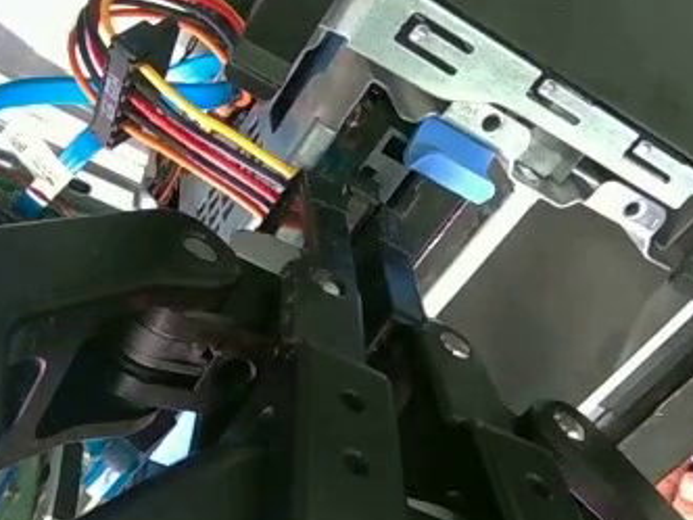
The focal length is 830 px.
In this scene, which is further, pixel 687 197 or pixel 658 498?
pixel 687 197

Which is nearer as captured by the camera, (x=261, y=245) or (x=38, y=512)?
(x=261, y=245)

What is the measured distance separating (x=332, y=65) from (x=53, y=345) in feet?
0.310

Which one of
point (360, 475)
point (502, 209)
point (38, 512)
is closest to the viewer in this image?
point (360, 475)

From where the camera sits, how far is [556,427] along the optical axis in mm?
123

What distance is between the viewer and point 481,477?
0.098m

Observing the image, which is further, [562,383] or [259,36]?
[562,383]

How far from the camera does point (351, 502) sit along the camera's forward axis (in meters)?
0.078

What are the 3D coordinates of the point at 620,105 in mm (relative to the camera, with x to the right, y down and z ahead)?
(43, -24, 133)

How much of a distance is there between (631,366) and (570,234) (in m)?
0.065

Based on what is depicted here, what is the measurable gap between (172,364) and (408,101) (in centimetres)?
6.7

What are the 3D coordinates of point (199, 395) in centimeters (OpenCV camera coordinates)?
(-2.1, 1.9, 11.4)

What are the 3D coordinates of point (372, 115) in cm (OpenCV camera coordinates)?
(0.5, -2.7, 15.6)

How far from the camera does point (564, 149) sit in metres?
0.157

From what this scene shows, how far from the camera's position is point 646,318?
0.593ft

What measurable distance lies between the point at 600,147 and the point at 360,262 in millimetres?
46

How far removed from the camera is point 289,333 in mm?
105

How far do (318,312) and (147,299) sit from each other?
0.023 meters

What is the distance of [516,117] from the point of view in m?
0.149

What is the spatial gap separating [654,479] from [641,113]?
9.1 centimetres

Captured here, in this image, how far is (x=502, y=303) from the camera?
0.253 meters

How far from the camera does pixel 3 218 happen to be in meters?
0.249

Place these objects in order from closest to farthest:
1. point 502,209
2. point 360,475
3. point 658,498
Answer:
point 360,475
point 658,498
point 502,209
